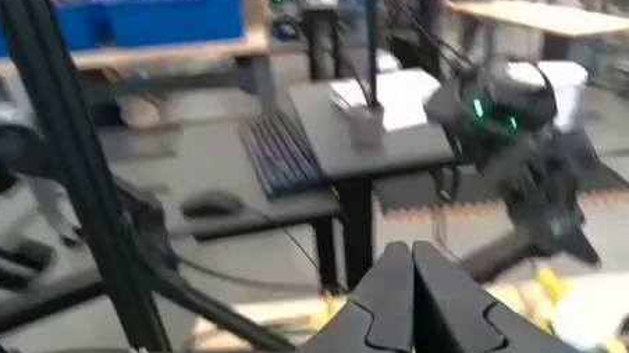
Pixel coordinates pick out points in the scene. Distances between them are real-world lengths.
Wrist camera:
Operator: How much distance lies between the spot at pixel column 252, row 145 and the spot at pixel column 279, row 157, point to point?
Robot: roughly 0.121 m
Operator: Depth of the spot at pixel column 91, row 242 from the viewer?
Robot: 0.495 m, roughly.
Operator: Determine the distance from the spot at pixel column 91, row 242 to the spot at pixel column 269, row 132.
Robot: Best guess: 0.753 m.
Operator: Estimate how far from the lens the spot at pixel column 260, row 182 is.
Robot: Approximately 1.023 m.
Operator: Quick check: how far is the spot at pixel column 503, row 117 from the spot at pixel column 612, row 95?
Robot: ~4.455 m
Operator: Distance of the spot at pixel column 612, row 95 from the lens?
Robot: That's 3.991 m.
